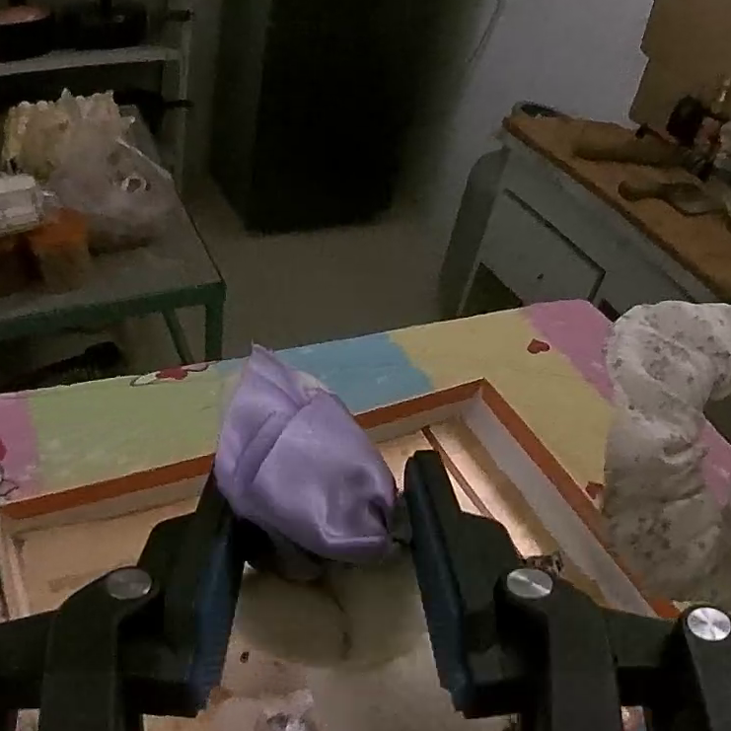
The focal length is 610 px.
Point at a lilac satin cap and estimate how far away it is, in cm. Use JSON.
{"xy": [301, 470], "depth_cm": 9.9}
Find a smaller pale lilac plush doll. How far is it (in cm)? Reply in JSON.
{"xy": [328, 599], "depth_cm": 10.4}
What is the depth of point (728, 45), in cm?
106.7
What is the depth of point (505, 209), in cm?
117.8
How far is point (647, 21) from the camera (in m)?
1.266
